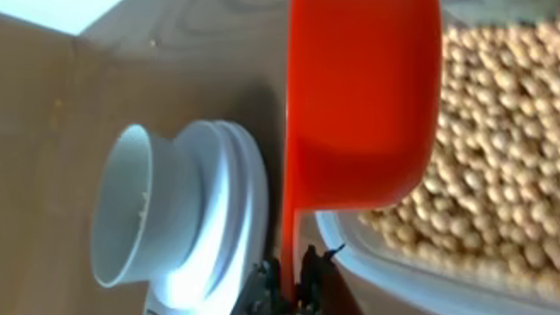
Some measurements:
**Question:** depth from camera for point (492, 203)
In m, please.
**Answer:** 0.199 m

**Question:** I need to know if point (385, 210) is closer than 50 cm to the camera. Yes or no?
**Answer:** yes

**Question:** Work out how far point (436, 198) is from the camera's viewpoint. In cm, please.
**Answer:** 21.4 cm

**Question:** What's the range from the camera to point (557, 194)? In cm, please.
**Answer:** 18.0 cm

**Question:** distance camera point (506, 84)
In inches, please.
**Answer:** 7.6 in

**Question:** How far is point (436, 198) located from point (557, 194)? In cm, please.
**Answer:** 4.5 cm

